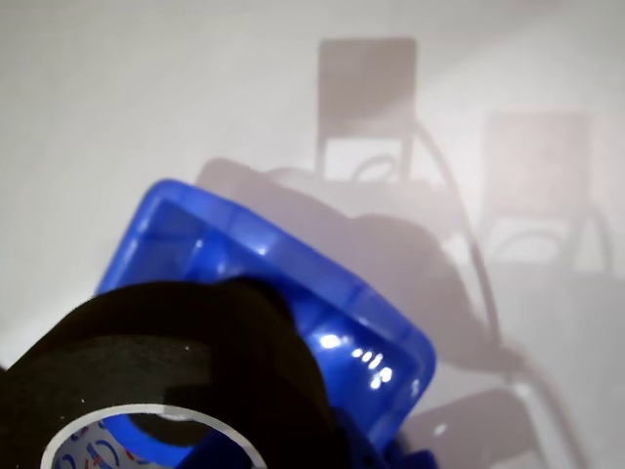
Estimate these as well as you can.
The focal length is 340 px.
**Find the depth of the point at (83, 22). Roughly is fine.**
19 cm.

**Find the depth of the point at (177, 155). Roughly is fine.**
19 cm.

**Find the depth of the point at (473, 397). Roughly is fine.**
17 cm.

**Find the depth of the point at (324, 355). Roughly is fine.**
18 cm.

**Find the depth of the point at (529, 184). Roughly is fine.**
16 cm.

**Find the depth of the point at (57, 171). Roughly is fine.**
20 cm.

